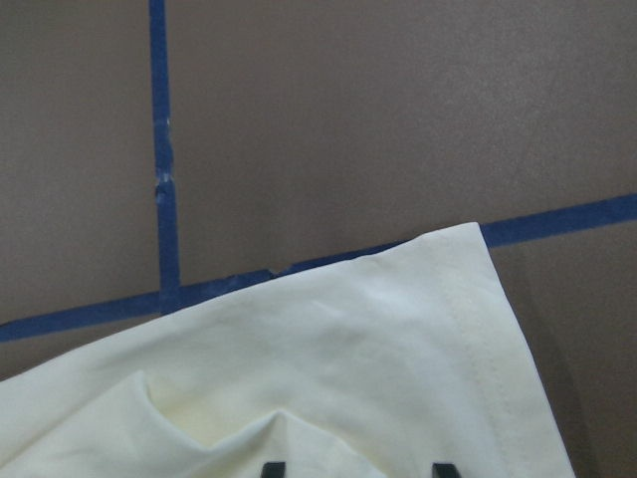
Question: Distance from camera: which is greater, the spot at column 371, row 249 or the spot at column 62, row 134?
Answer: The farther one is the spot at column 62, row 134.

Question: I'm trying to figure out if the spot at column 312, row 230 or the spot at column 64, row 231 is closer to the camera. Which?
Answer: the spot at column 312, row 230

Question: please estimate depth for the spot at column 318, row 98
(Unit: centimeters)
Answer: The spot at column 318, row 98 sits about 21.9cm away.

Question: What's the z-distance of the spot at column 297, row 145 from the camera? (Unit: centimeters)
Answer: Estimated at 21.4cm.

